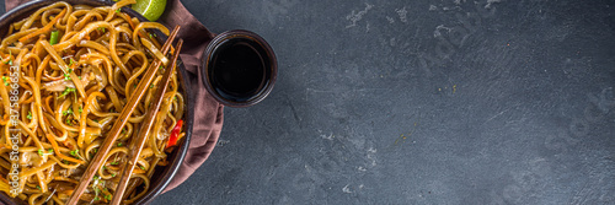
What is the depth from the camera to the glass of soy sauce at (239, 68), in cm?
78.6
